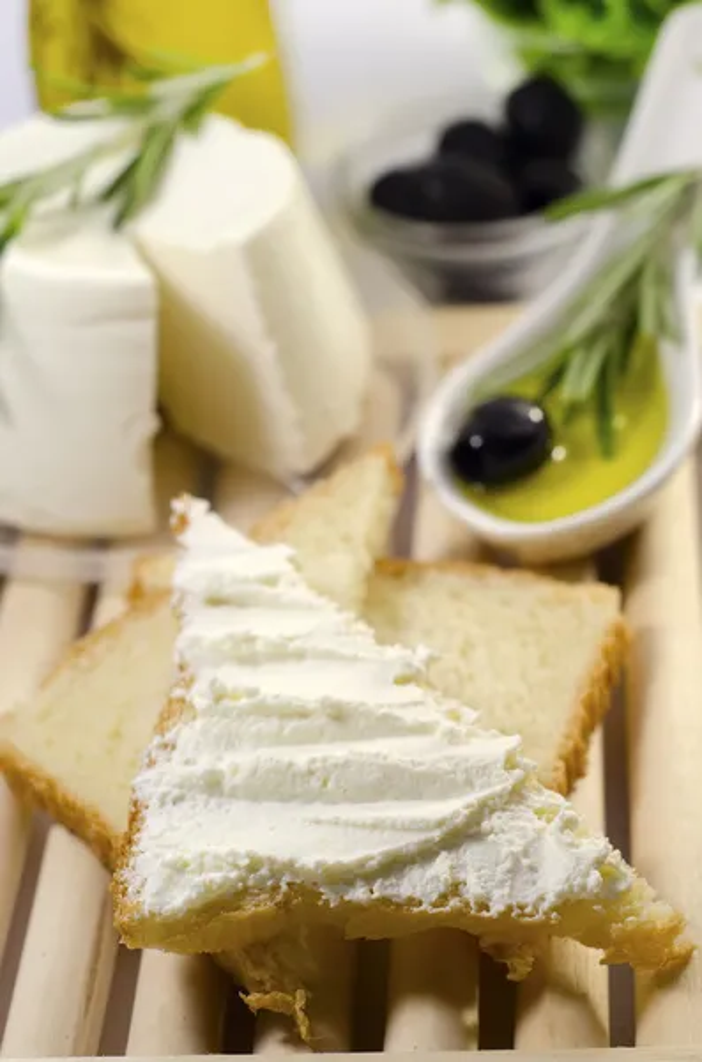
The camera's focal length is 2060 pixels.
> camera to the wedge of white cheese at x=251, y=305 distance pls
The camera is 0.468 m from the wedge of white cheese at x=251, y=305.
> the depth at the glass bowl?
The glass bowl sits about 0.540 m away.
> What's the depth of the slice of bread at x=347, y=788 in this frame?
About 0.375 m from the camera.
